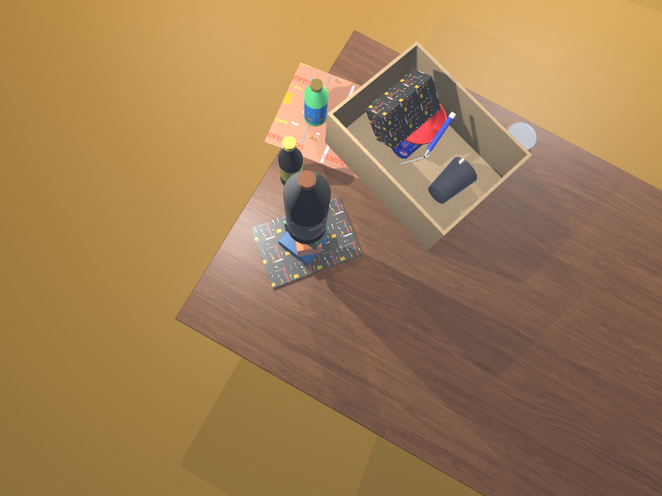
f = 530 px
| point (312, 98) observed depth | 1.31 m. |
| the box at pixel (403, 108) depth | 1.24 m. |
| depth of point (438, 112) | 1.37 m. |
| depth to the book at pixel (290, 265) | 1.34 m. |
| the marker at pixel (440, 133) z distance from camera | 1.31 m. |
